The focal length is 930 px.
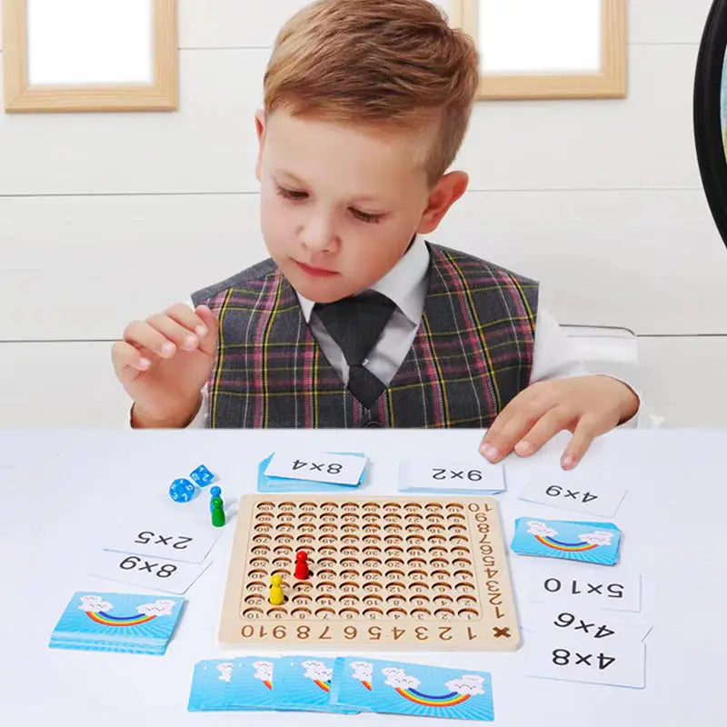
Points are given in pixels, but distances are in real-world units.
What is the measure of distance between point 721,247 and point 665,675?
0.96 metres

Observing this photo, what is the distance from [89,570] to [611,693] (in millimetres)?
293

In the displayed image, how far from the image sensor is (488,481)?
652mm

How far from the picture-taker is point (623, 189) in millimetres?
1264

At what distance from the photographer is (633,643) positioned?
460 mm

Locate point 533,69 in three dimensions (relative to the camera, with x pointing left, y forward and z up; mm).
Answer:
(-220, 1202, 380)

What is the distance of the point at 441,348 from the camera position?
1.04 m

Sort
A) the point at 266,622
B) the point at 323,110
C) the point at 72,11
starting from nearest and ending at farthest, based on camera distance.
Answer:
the point at 266,622, the point at 323,110, the point at 72,11

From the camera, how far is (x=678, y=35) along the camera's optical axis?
121cm

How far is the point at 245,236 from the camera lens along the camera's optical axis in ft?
4.19

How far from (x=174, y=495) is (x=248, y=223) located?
2.34 ft

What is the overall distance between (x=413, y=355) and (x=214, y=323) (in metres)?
0.22

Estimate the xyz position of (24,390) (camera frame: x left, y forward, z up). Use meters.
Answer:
(0.50, 1.38, -0.04)

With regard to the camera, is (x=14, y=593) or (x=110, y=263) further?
(x=110, y=263)

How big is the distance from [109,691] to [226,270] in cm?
91

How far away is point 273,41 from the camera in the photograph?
3.97ft

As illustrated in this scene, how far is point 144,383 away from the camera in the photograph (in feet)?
3.05

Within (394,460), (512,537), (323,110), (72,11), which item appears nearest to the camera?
(512,537)

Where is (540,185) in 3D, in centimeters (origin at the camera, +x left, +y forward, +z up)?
(-24, 126, 24)

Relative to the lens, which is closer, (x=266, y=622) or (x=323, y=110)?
(x=266, y=622)

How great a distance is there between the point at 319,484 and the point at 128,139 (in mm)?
763

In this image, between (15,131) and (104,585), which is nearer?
(104,585)

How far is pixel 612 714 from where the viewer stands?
41 cm
